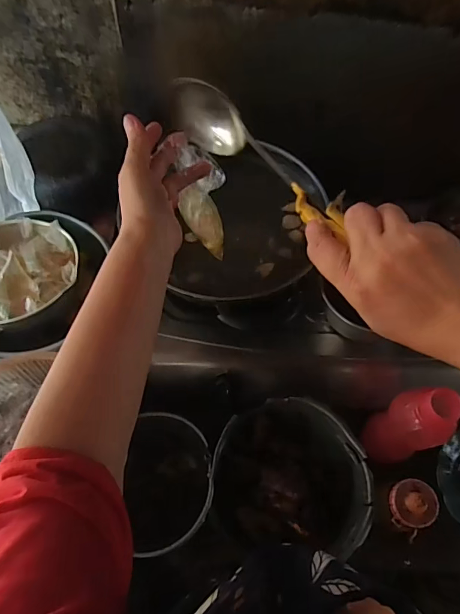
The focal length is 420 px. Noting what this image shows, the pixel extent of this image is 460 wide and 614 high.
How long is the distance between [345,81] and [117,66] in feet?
1.248

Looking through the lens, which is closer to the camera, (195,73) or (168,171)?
(168,171)

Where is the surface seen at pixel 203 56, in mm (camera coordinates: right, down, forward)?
(-40, -392, 712)

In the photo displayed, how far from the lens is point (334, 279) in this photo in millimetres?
287

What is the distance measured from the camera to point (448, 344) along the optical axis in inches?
10.29

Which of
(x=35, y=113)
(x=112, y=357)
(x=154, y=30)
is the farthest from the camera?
(x=35, y=113)

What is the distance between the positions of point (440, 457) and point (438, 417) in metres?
0.184

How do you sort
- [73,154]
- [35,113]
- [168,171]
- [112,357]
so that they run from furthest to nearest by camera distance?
1. [35,113]
2. [73,154]
3. [168,171]
4. [112,357]

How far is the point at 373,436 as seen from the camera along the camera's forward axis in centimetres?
65.7

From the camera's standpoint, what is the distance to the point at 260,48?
2.257ft

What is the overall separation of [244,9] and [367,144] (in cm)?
29.1

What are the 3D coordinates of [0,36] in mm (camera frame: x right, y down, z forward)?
(-372, -435, 747)

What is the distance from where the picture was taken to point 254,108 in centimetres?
74.9

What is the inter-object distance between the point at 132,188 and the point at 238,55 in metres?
0.427

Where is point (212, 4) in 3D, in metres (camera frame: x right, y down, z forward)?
(-0.024, -0.435, 0.659)

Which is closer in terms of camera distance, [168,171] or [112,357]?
[112,357]

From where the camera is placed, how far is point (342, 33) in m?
0.666

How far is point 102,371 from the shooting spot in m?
0.337

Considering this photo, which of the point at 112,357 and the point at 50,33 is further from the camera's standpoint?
the point at 50,33

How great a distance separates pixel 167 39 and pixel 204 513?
0.714 meters

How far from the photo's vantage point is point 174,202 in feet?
1.587

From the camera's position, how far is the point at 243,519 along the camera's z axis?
0.570 m

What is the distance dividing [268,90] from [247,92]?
0.124 ft
